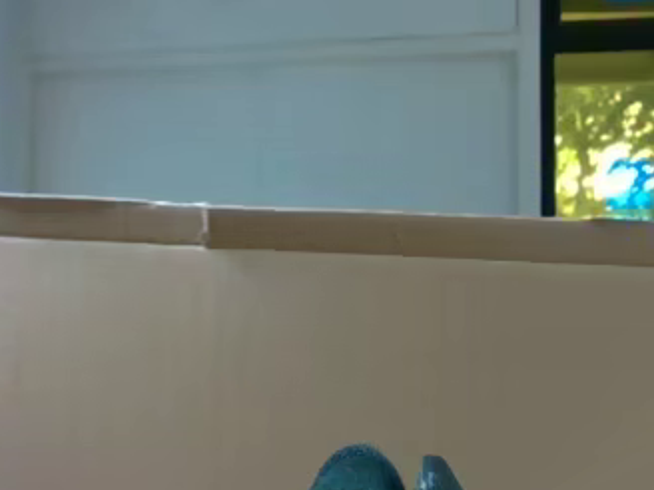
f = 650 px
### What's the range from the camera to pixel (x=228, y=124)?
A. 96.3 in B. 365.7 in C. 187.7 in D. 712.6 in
A

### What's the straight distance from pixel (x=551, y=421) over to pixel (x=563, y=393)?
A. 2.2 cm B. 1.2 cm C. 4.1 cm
A

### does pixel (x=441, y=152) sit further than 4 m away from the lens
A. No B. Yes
A

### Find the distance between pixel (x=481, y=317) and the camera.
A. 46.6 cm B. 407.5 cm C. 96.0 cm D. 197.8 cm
A

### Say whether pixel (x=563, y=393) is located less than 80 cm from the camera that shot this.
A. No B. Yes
B

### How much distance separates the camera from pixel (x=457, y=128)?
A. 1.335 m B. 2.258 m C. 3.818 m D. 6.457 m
B

